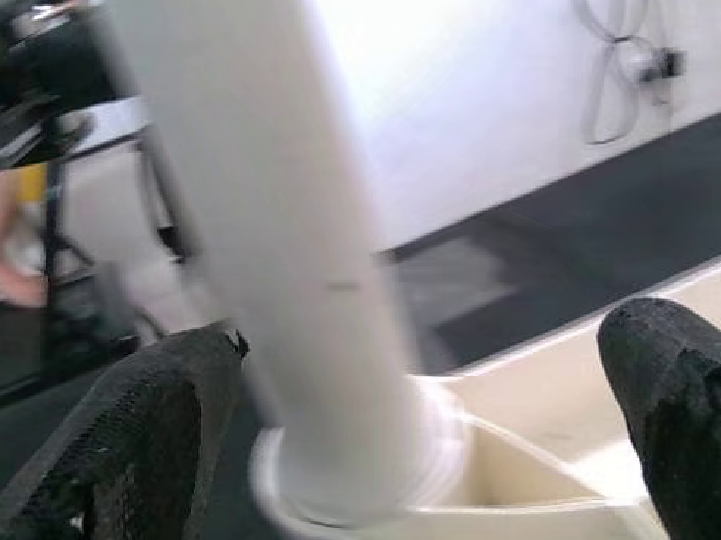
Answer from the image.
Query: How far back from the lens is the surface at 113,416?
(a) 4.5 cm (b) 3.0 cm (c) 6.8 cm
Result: (c)
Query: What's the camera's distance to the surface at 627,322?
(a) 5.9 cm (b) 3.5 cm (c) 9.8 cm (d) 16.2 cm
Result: (c)
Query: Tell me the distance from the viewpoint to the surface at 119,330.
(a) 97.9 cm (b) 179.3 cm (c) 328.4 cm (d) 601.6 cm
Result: (a)
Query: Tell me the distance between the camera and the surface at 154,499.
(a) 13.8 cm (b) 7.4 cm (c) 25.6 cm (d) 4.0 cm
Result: (b)
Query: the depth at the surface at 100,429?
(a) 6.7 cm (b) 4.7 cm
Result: (a)
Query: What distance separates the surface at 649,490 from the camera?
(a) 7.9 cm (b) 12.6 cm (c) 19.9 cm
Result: (a)
